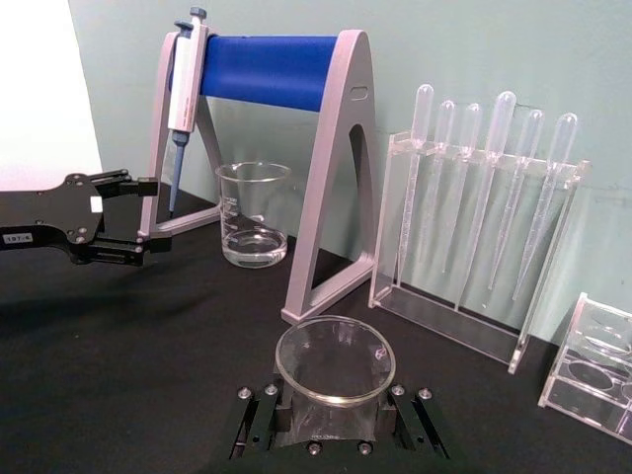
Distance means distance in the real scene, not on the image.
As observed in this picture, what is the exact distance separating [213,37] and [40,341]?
0.365 metres

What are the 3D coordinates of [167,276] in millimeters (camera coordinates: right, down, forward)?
(-176, 47, 468)

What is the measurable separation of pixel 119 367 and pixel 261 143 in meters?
0.369

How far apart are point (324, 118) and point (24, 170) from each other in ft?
2.788

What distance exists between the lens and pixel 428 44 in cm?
37.8

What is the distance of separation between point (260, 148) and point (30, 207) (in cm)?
34.0

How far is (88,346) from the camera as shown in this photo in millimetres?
353

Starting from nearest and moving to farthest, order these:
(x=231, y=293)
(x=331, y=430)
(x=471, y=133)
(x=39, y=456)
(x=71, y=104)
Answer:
(x=331, y=430) → (x=39, y=456) → (x=471, y=133) → (x=231, y=293) → (x=71, y=104)

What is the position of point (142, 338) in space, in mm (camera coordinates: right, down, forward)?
(-162, 96, 366)

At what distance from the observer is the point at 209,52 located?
44.7 cm

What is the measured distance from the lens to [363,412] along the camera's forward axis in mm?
134

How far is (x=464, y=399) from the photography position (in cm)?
31.8

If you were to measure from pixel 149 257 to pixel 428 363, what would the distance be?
36.5cm

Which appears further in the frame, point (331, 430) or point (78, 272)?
point (78, 272)

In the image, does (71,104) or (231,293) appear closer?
(231,293)

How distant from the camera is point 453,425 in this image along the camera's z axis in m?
0.295

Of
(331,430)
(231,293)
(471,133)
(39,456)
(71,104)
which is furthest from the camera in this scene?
(71,104)

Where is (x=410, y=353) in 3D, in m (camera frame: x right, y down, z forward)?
(0.091, 0.109, 0.364)

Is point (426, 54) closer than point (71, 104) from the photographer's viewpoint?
Yes

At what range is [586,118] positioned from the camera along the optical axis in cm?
31.5

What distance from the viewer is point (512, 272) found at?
389mm

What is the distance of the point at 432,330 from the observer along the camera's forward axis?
39.2 centimetres

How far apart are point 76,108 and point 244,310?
796 millimetres
